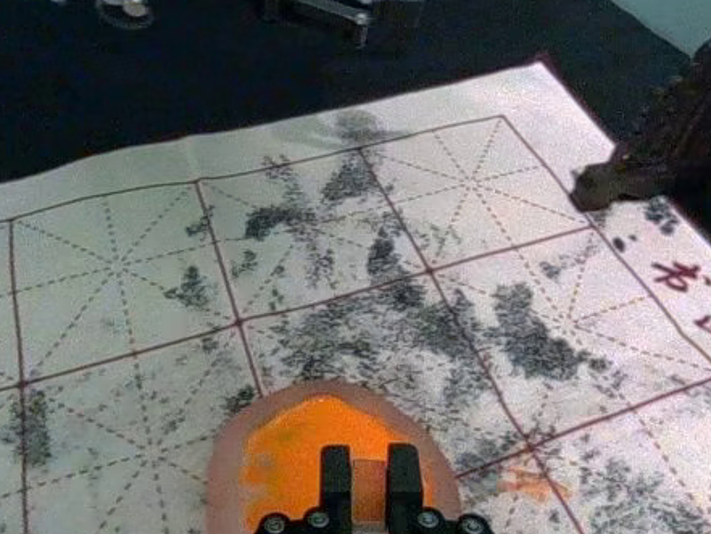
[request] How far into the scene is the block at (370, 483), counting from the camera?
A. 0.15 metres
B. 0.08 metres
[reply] A.
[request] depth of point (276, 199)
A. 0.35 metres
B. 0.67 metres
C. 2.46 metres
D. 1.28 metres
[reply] A.
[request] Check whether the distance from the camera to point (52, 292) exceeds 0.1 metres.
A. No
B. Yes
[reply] B.
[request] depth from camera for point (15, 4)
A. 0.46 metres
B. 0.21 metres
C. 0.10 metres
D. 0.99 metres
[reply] A.
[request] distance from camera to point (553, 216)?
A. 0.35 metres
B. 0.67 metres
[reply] A.
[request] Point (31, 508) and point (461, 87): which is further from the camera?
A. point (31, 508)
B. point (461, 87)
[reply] B.
